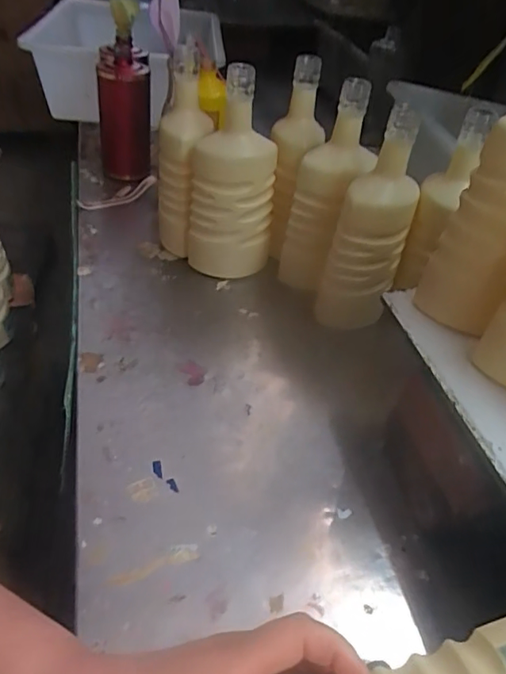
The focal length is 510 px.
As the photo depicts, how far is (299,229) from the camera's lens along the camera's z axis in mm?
636

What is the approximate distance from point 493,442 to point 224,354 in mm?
307

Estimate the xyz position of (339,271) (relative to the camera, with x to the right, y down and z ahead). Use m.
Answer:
(0.098, -0.075, 0.581)

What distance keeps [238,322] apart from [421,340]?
244 mm

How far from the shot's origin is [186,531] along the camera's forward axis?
0.42 meters

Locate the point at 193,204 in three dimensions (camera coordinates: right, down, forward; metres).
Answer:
(-0.073, -0.163, 0.624)

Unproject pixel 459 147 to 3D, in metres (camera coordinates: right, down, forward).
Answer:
(0.216, -0.198, 0.531)

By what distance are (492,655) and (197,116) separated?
56.8 cm

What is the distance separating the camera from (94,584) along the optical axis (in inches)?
14.70

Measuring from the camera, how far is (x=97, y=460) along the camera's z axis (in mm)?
462

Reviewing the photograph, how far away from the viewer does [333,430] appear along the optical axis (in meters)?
0.52

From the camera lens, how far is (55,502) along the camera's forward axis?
2.770ft

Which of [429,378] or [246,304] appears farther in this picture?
[246,304]

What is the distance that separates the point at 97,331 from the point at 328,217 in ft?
1.00

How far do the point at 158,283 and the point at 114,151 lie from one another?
304 mm

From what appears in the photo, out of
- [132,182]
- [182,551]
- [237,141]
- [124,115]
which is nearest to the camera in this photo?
[182,551]

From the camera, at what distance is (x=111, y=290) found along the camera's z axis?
2.104ft

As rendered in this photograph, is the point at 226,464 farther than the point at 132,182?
No

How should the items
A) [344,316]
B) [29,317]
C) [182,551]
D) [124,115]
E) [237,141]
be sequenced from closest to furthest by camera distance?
[182,551] < [237,141] < [344,316] < [124,115] < [29,317]

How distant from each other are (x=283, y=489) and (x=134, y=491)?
0.13 metres

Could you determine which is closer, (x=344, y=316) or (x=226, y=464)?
(x=226, y=464)

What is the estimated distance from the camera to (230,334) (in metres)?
0.61

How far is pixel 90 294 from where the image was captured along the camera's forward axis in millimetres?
629
